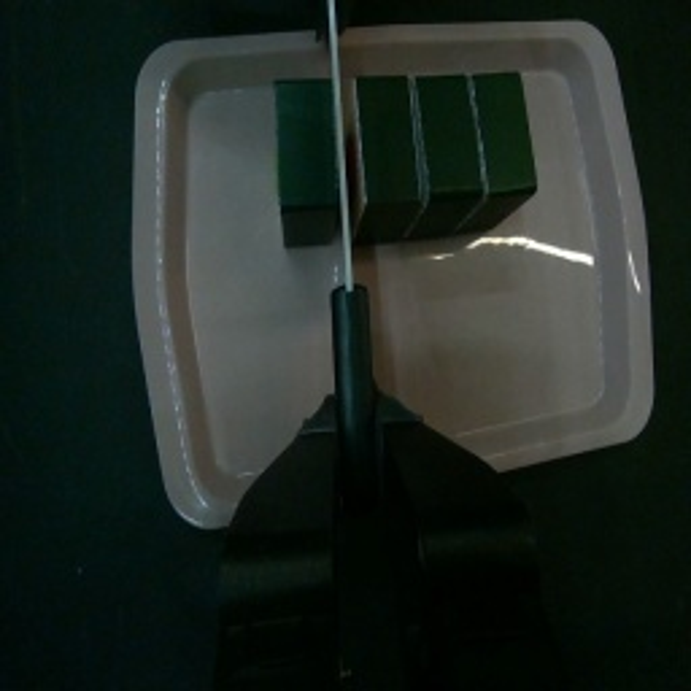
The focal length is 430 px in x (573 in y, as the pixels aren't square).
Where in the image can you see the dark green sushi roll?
(446, 149)

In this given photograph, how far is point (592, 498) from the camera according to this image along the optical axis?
0.172m

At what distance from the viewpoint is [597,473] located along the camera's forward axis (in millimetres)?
173

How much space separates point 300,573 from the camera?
0.232ft

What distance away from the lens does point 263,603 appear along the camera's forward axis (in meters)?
0.070

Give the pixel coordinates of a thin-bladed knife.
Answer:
(346, 365)

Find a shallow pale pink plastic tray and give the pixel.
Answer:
(163,271)

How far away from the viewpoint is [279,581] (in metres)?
0.070

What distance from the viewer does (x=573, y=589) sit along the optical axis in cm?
17.0

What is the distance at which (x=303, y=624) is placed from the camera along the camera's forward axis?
71mm
